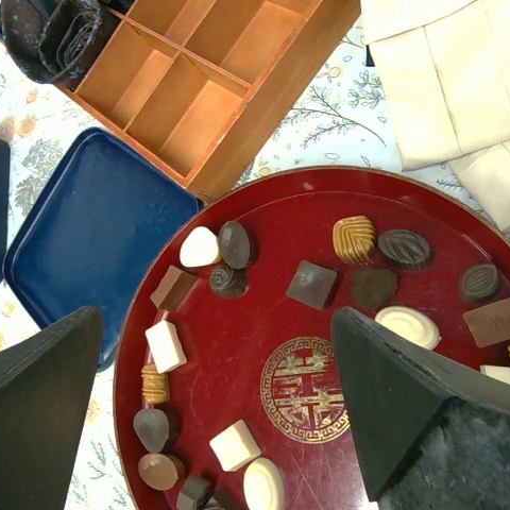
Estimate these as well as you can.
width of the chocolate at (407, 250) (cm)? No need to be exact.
The chocolate at (407, 250): about 3 centimeters.
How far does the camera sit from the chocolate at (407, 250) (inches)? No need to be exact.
Depth: 11 inches.
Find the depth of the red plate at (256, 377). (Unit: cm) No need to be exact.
Its depth is about 33 centimeters.
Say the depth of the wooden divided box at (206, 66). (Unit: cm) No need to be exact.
About 36 centimeters.
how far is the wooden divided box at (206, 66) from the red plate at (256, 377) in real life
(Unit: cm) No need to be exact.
About 24 centimeters, straight-line.
